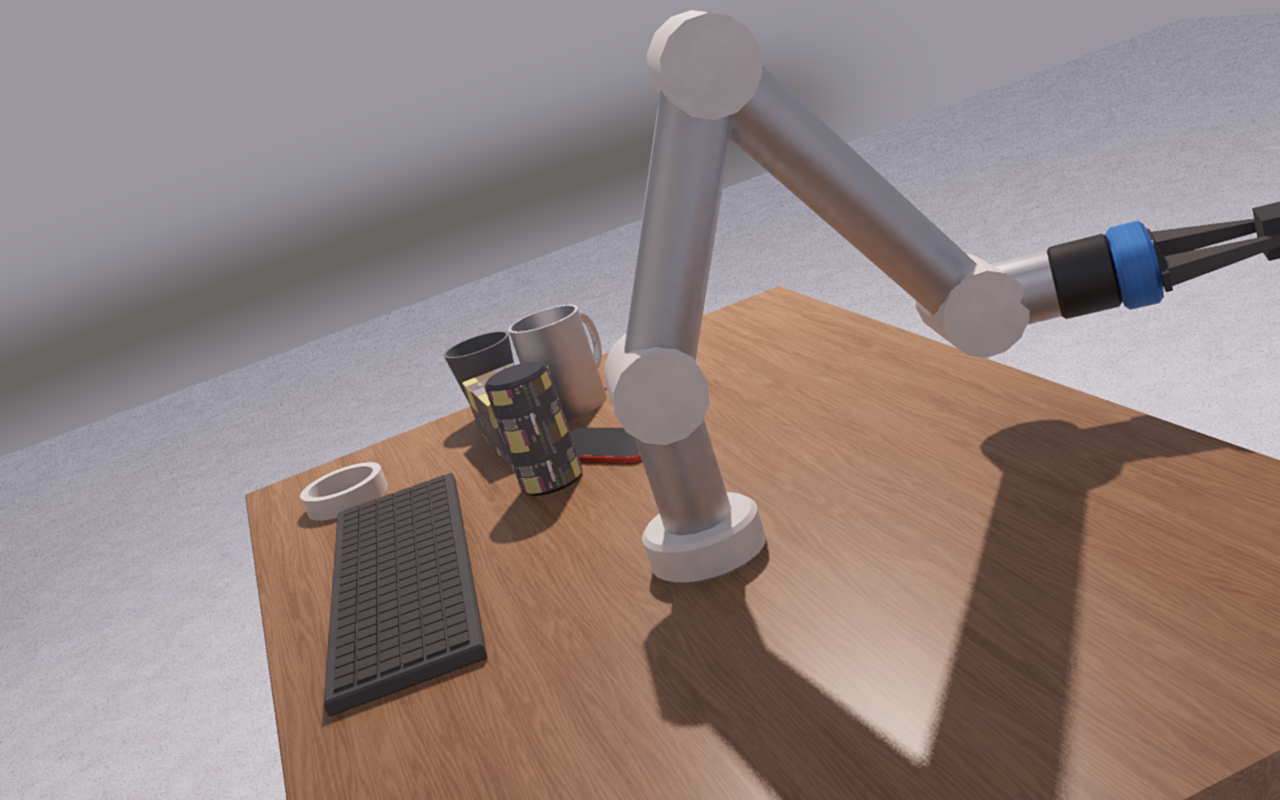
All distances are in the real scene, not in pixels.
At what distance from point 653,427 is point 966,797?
39.6 cm

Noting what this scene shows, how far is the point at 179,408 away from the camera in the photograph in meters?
5.47

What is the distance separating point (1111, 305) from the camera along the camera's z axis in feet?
3.72

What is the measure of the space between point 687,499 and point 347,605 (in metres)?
0.34

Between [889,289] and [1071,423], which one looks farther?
[889,289]

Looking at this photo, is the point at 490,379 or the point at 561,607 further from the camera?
the point at 490,379

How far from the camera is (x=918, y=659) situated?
35.19 inches

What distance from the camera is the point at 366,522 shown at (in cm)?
140.6

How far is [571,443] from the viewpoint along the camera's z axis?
138.1cm

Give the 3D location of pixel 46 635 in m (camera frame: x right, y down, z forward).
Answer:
(-1.504, 0.597, 3.490)

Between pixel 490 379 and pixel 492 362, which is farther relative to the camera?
pixel 492 362

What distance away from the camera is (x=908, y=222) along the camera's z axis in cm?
109.8

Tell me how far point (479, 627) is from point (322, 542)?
39.3cm

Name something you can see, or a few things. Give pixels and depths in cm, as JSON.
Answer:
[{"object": "keyboard", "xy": [400, 595], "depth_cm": 120.4}]

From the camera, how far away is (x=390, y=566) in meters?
1.27

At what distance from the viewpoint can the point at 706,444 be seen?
3.567 ft

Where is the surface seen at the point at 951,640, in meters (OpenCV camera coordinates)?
(0.204, 0.158, 0.903)

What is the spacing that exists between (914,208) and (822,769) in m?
0.49
